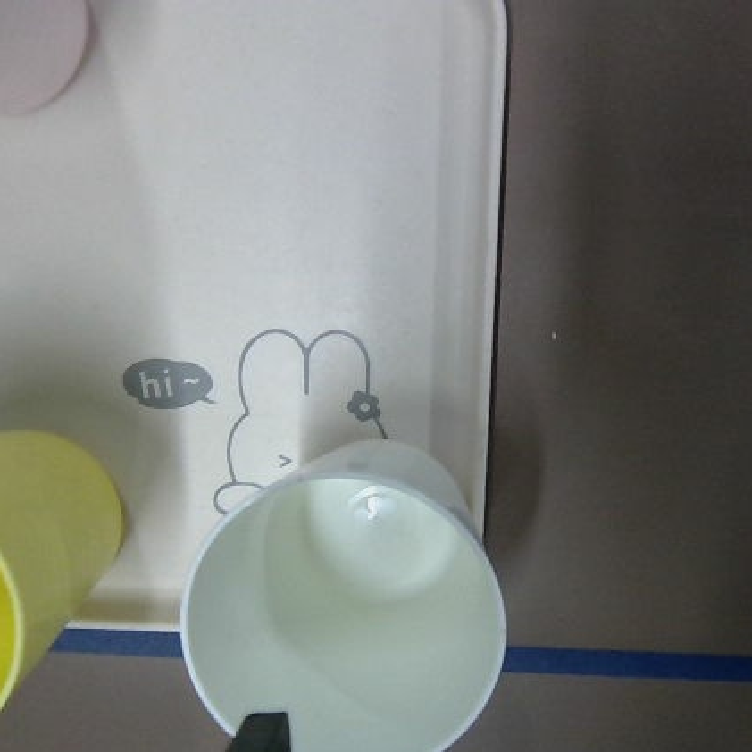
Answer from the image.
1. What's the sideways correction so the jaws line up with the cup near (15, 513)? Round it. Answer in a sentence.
The left-right offset of the cup near (15, 513) with respect to the end effector is 13 centimeters to the left.
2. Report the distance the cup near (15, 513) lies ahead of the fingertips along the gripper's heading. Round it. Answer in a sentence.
The forward distance from the fingertips along the gripper's axis to the cup near (15, 513) is 5 centimeters.
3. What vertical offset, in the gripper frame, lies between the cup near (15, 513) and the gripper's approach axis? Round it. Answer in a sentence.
Relative to where the jaws point in the wrist view, the cup near (15, 513) is 3 centimeters up.
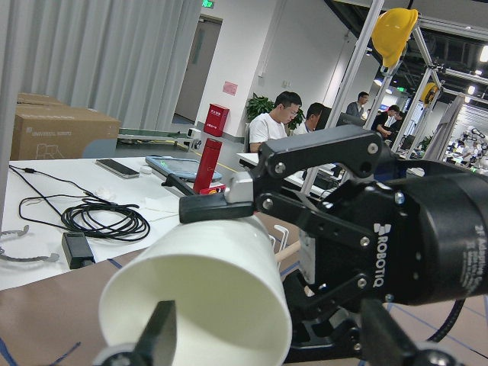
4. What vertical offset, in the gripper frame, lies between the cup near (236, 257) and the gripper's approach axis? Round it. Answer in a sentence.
Relative to where the jaws point in the wrist view, the cup near (236, 257) is 3 centimeters up.
